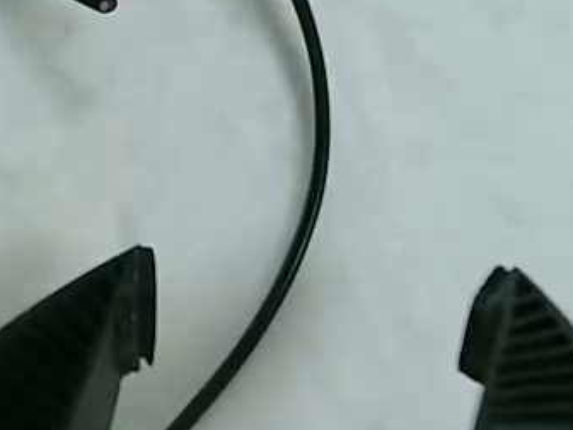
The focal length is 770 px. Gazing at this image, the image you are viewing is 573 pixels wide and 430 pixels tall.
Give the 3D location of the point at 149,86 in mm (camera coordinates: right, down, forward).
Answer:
(-31, -29, 172)

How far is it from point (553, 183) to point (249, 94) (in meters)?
0.066

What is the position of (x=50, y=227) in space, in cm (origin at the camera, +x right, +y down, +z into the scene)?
(-5.2, 0.3, 16.6)

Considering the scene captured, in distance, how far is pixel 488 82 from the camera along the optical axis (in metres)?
0.175

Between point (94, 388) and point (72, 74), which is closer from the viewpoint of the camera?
point (94, 388)

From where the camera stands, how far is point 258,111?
0.564ft

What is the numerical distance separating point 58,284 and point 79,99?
0.042 meters

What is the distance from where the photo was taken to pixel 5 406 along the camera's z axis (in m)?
0.092

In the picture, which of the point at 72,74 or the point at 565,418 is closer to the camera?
the point at 565,418

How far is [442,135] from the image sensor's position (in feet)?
0.566

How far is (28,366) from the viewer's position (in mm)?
99

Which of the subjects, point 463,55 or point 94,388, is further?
point 463,55

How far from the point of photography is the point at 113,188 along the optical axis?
0.551ft

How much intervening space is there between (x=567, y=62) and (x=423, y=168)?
0.128 ft

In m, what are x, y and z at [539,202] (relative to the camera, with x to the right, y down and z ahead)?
(0.052, -0.003, 0.171)

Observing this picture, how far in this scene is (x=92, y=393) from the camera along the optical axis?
0.333 ft

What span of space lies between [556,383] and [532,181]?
2.91 inches

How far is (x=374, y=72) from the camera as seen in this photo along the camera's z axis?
175 mm

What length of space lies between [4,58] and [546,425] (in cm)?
13.5

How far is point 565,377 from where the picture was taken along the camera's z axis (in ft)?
0.349
